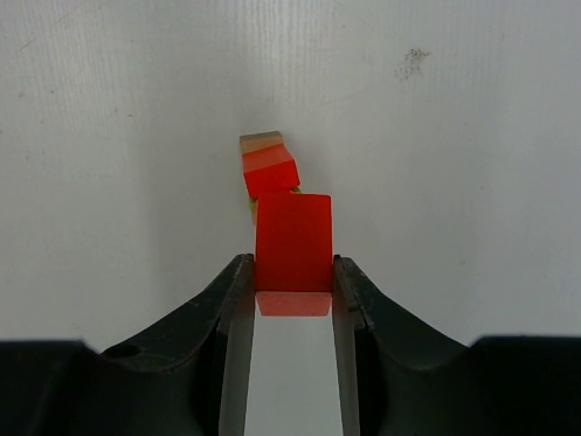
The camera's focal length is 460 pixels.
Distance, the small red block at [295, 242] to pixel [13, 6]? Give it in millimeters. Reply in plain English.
A string stretched from the small red block at [295, 242] to pixel [13, 6] would measure 214 mm.
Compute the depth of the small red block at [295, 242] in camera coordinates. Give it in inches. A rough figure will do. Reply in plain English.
From the viewpoint of this photo, the small red block at [295, 242] is 6 in away.
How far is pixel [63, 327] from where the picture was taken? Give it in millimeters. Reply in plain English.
Pixel [63, 327] has a depth from the camera of 302 mm.
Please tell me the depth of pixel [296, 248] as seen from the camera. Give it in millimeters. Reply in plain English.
Pixel [296, 248] appears at a camera distance of 147 mm.
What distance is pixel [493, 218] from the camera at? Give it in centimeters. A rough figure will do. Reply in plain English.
The distance between the lens and pixel [493, 218] is 31 cm.
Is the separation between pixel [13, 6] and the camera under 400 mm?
Yep
